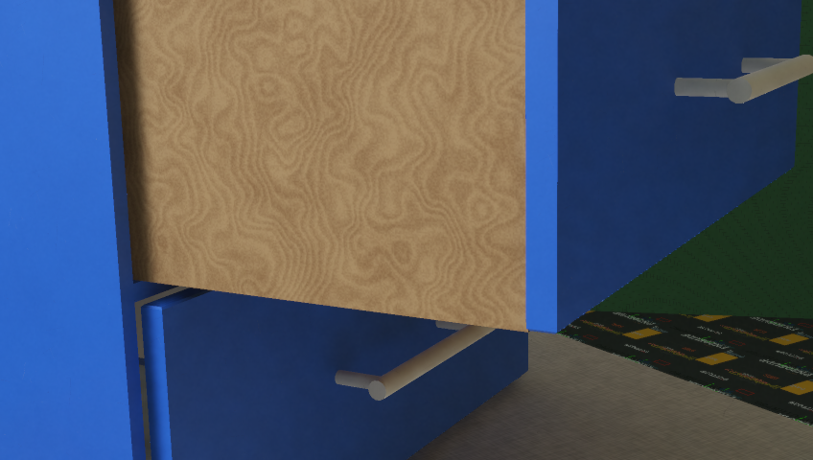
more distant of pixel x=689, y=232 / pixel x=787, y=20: pixel x=787, y=20
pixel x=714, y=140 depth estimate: 60.8 centimetres
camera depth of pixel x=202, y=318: 55.9 centimetres
